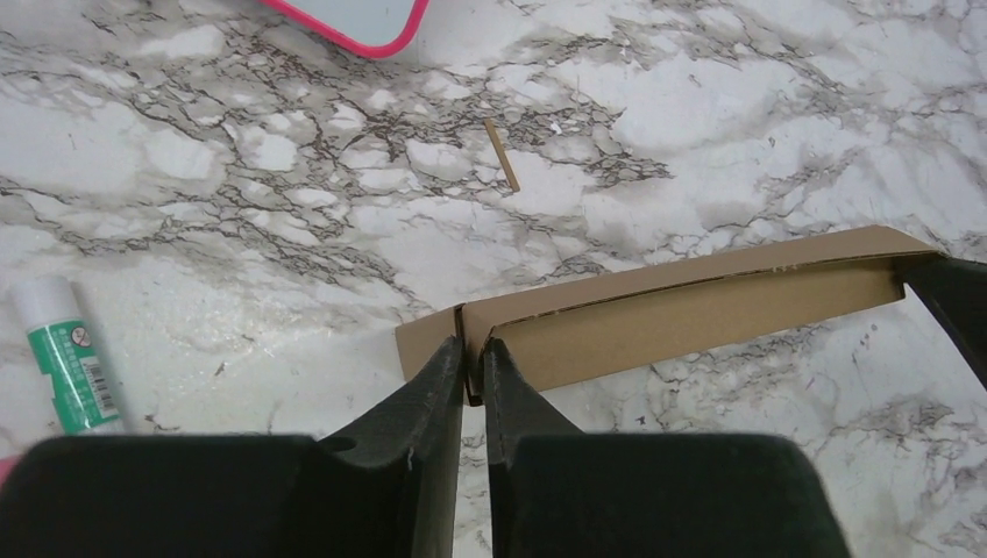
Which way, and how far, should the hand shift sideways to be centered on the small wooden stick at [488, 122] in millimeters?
right 3 mm
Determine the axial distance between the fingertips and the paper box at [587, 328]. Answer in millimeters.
13 mm
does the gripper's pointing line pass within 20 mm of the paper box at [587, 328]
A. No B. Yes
A
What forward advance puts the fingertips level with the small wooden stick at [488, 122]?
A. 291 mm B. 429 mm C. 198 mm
C
